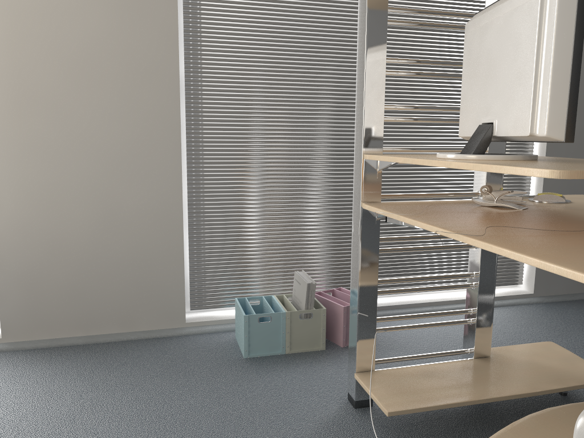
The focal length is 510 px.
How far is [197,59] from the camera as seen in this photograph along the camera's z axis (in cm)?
234

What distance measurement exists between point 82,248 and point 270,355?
97cm

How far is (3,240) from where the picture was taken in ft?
7.16

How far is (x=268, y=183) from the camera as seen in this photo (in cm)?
252

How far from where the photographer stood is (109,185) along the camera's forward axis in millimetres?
2258

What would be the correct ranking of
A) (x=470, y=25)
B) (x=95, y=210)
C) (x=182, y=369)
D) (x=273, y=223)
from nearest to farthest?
(x=470, y=25)
(x=182, y=369)
(x=95, y=210)
(x=273, y=223)

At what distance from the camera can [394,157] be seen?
4.60ft

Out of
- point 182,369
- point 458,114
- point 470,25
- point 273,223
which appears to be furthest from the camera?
point 458,114

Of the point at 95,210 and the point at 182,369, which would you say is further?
the point at 95,210

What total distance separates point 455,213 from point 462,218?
0.10m

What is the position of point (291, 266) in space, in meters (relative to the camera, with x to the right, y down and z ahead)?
(0.00, 0.24, 2.62)

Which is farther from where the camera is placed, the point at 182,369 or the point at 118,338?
the point at 118,338

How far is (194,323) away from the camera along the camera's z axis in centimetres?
246

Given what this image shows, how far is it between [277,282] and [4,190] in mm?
1317

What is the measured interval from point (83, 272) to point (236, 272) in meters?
0.71

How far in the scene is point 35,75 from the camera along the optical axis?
2115mm

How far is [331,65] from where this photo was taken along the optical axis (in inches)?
98.8

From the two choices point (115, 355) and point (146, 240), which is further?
point (146, 240)

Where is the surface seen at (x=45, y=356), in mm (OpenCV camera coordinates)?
(-1062, 593, 2177)

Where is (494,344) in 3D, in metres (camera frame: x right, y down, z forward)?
(0.94, 0.58, 2.35)

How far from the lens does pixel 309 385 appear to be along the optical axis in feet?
6.37

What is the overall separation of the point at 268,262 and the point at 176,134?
2.57 feet

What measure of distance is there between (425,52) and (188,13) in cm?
122
